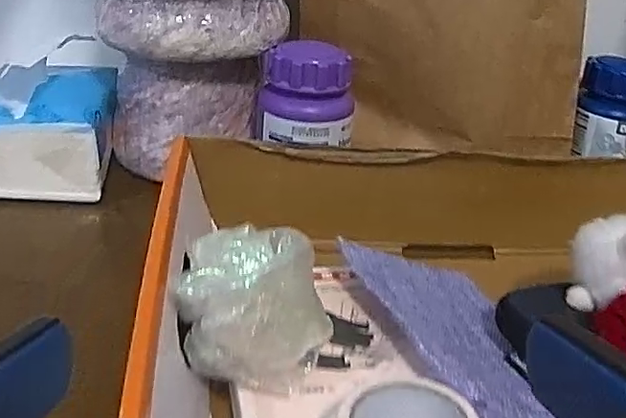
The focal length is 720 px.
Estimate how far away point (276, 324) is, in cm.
25.3
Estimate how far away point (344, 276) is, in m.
0.352
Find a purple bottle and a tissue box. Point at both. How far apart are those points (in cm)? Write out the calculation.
Purple bottle: pixel (302, 105), depth ≈ 43.9 cm
Tissue box: pixel (31, 135), depth ≈ 42.6 cm
Difference in the image plane ≈ 17.1 cm
Depth difference = 43.9 − 42.6 = 1.3 cm
Straight-line distance = √(difference in the image plane² + depth difference²) = √(17.1² + 1.3²) = 17.1 cm
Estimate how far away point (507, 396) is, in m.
0.278
